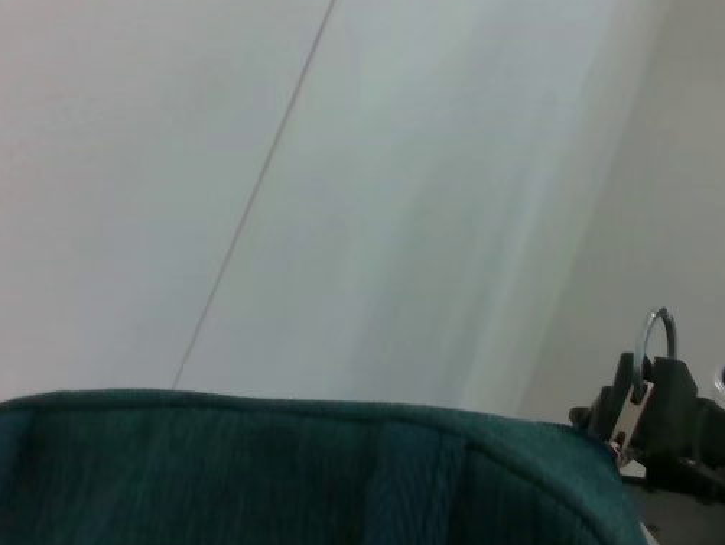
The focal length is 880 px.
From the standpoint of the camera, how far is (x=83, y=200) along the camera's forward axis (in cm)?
48.9

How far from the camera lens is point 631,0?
4.418ft

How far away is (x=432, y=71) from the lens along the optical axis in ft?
2.70

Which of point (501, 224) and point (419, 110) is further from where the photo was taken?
point (501, 224)

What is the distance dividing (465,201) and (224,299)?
1.399 feet

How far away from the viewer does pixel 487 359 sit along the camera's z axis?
1.21 meters

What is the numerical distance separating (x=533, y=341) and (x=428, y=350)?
0.42 m

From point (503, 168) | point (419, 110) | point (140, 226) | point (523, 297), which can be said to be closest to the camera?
point (140, 226)

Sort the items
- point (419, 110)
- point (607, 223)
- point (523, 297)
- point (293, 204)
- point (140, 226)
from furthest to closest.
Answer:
point (607, 223) > point (523, 297) > point (419, 110) > point (293, 204) > point (140, 226)

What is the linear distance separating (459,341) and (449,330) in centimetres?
4.6

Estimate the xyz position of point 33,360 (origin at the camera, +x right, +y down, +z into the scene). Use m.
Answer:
(-0.181, 0.048, 0.494)

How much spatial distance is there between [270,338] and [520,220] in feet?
1.84

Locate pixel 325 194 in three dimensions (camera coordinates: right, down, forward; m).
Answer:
(-0.030, -0.064, 0.717)

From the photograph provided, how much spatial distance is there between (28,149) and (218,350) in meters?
0.24

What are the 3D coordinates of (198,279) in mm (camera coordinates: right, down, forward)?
(-111, 5, 602)

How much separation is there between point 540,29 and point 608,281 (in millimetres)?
568

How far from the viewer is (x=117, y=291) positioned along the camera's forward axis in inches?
21.08

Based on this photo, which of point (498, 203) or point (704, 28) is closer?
point (498, 203)

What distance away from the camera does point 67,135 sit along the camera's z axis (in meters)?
0.47

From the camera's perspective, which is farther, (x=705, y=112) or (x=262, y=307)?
(x=705, y=112)

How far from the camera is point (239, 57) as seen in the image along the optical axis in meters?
0.57

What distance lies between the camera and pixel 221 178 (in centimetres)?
59.1

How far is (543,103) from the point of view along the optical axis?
1.12 meters
